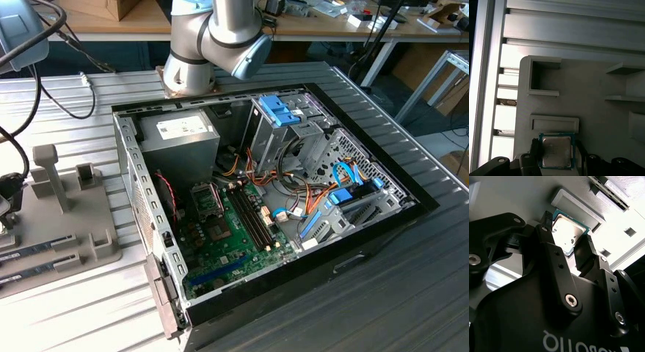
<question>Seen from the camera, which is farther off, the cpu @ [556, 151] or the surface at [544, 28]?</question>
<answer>The surface at [544, 28] is the more distant one.</answer>
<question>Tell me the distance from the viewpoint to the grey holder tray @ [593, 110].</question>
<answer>I'd estimate 18.3 centimetres.</answer>
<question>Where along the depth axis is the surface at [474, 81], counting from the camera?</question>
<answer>17.8 centimetres, roughly.</answer>
